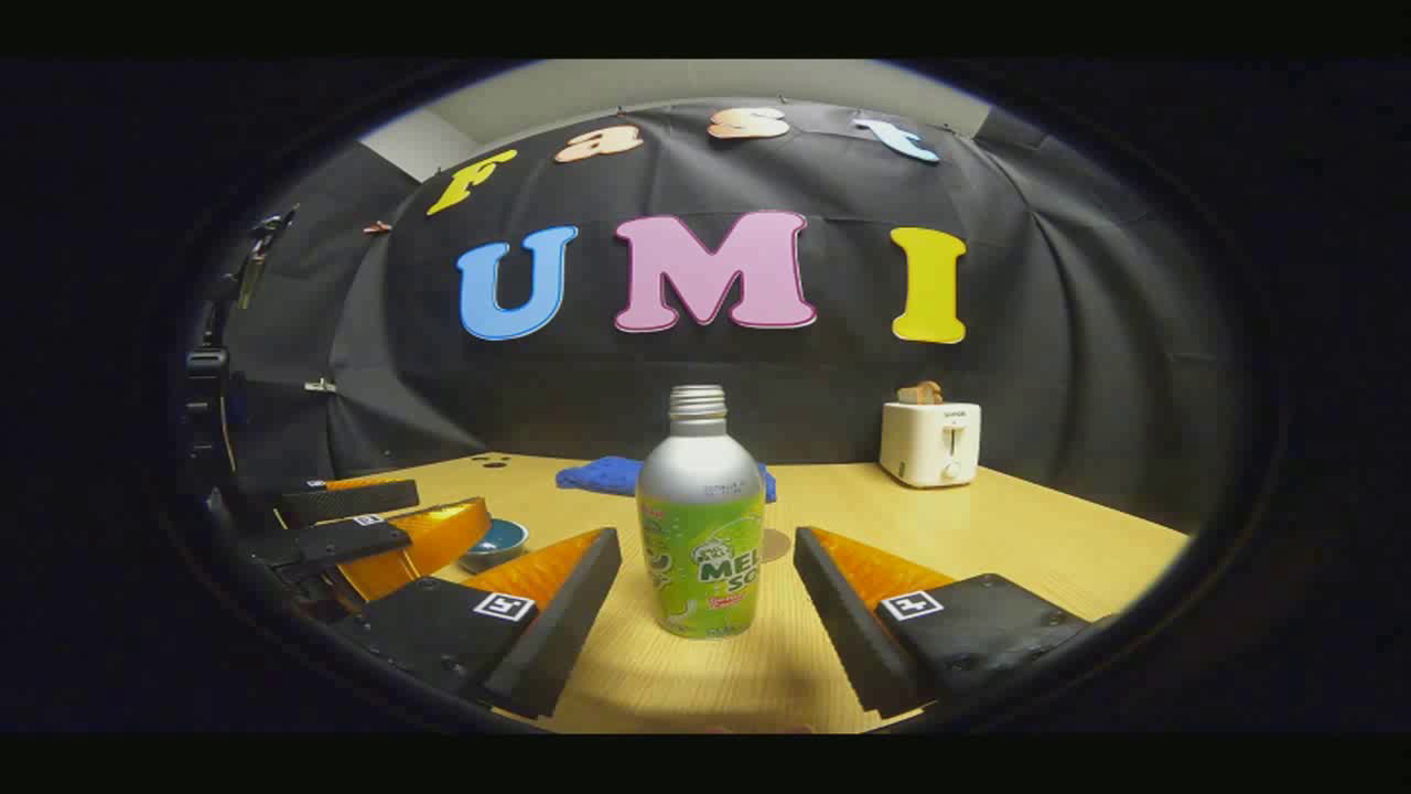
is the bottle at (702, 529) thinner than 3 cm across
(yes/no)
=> No.
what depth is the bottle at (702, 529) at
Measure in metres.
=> 0.171 m.
